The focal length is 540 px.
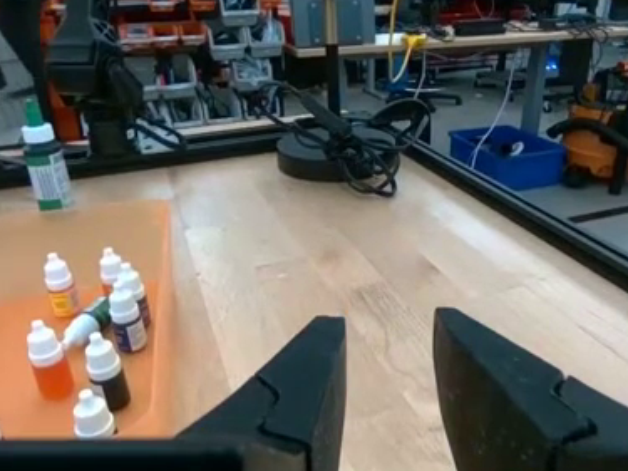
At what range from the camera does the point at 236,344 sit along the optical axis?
36.2 centimetres

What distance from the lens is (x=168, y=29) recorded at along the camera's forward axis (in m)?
2.182

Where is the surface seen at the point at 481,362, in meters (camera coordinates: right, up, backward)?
(0.025, -0.019, -0.078)

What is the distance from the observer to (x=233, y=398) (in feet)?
0.223

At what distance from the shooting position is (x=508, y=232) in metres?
0.494

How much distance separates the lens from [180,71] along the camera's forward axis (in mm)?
2232

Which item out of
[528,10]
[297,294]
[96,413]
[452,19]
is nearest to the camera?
[96,413]

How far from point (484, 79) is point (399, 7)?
6.692 ft

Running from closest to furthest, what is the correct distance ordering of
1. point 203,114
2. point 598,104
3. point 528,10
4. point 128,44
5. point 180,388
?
1. point 180,388
2. point 128,44
3. point 203,114
4. point 598,104
5. point 528,10

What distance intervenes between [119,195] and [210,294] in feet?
0.868

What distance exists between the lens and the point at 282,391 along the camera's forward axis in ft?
0.227

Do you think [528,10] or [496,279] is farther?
[528,10]

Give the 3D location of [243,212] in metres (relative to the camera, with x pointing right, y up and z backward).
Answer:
(-0.072, 0.024, -0.565)

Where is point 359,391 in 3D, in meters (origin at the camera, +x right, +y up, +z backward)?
(0.027, -0.091, -0.315)

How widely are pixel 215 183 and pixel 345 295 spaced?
29.5 centimetres

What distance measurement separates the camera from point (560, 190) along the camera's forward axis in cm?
263.5

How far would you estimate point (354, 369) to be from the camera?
0.332 m

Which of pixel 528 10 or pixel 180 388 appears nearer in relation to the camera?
pixel 180 388

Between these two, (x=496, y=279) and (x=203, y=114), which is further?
(x=203, y=114)

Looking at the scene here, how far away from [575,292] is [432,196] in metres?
0.212

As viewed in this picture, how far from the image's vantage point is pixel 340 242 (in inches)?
19.44

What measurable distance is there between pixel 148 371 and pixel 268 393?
300 mm

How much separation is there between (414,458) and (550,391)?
0.221 metres
